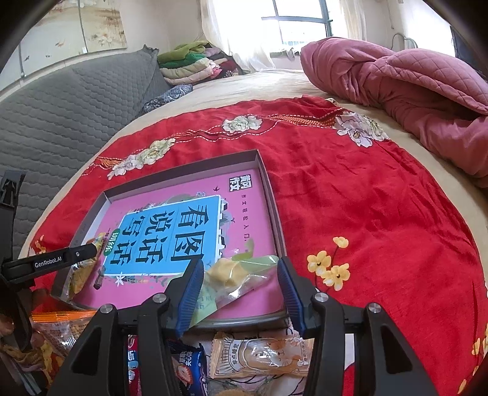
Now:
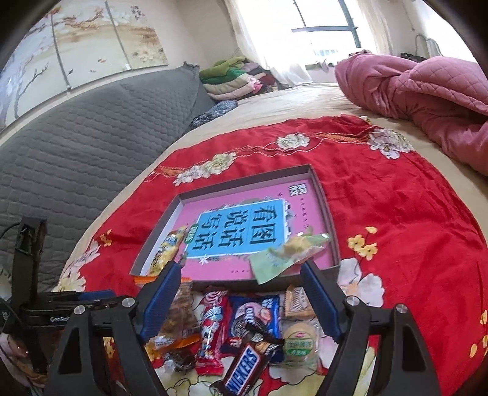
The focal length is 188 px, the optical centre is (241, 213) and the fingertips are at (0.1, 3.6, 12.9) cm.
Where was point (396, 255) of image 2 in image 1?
[377, 281]
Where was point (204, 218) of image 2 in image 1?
[126, 222]
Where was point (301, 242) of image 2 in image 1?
[233, 270]
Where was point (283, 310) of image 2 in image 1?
[209, 368]
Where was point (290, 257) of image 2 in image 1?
[217, 291]
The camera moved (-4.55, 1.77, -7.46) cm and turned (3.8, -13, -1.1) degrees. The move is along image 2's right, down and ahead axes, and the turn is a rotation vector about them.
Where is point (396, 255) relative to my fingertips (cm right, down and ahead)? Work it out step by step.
Match in image 1: (377, 281)
Lens distortion: too large to triangulate
Depth by eye ≈ 16.2 cm
Right of the camera ≈ 18.2 cm
Down from the camera ≈ 5.0 cm
From the fingertips = (right, down, depth) − fingertips = (18.2, 5.0, 16.2) − (0.1, 3.6, 12.9) = (18.1, 1.4, 3.3) cm
Between the fingers? no
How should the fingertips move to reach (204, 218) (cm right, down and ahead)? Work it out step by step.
Match in image 1: (126, 222)
Lens distortion: too large to triangulate
Depth by eye ≈ 35.9 cm
Right of the camera ≈ -7.3 cm
Down from the camera ≈ 1.1 cm
From the fingertips = (right, down, depth) − fingertips = (-7.3, 1.1, 35.9) − (0.1, 3.6, 12.9) = (-7.4, -2.5, 23.0) cm
Between the fingers? no
